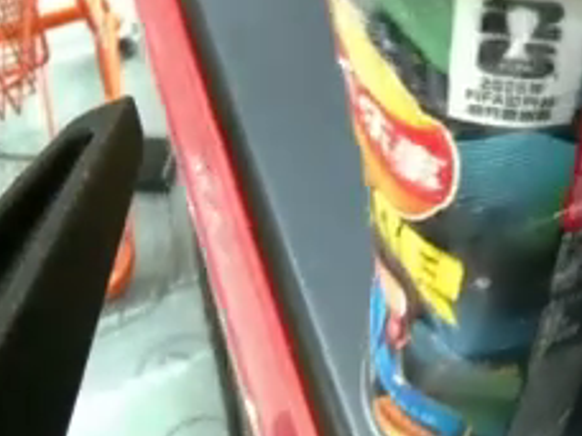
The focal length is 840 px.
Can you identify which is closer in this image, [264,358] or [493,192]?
[493,192]

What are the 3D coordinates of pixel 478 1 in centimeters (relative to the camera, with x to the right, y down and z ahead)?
(2.2, -2.6, 9.5)

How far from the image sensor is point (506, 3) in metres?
0.094

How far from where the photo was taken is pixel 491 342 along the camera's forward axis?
0.161 metres

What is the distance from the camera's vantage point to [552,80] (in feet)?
0.334

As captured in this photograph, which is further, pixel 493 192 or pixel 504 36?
pixel 493 192

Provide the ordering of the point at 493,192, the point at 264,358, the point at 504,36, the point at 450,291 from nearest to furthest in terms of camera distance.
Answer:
the point at 504,36 → the point at 493,192 → the point at 450,291 → the point at 264,358

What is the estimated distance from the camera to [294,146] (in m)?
0.335

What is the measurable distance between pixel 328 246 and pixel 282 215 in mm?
22

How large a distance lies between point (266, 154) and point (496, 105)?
0.754 ft

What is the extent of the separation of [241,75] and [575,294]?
236 millimetres

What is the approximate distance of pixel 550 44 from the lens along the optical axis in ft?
0.319

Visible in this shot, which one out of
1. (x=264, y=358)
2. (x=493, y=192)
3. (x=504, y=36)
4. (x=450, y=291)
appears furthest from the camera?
(x=264, y=358)

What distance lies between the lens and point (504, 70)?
102mm

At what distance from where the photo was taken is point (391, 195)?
144 mm

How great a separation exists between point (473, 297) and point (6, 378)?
8.8 cm

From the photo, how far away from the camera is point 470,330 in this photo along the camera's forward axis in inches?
6.30

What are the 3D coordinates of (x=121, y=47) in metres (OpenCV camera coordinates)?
(-0.307, -0.320, 1.591)

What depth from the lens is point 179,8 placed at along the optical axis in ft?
1.270

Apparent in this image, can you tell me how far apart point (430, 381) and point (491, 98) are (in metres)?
0.099

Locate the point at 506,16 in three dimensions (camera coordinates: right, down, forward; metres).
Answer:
(0.025, -0.024, 0.095)
